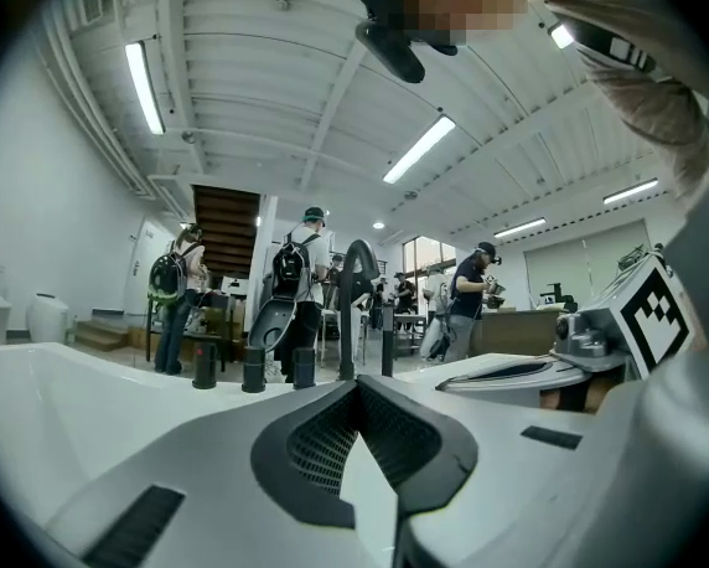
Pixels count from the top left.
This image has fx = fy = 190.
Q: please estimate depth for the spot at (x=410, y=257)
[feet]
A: Approximately 18.3 ft
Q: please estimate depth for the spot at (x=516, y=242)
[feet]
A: Approximately 14.2 ft
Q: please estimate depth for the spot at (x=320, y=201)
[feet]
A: Approximately 10.0 ft
